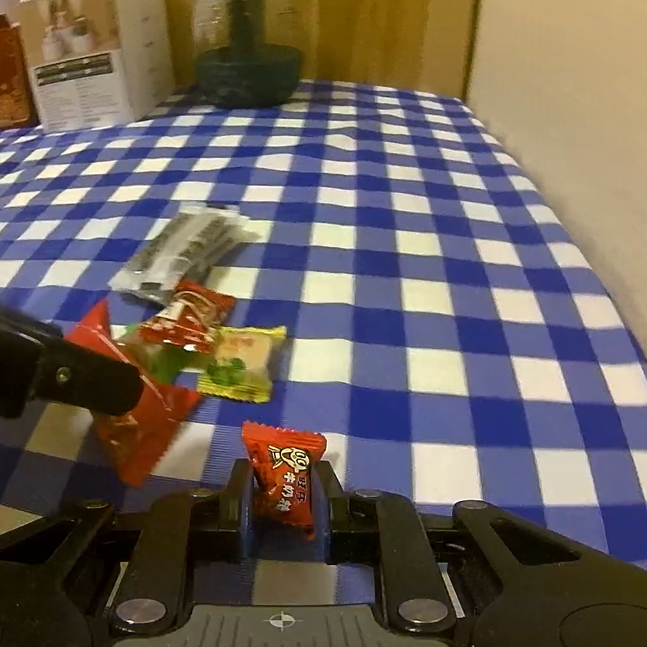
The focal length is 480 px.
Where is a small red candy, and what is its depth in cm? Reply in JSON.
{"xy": [285, 477], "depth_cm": 13.9}
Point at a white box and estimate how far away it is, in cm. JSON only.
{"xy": [95, 53], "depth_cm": 42.1}
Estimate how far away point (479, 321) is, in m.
0.242
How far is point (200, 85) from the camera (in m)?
0.496
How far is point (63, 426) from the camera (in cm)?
19.8
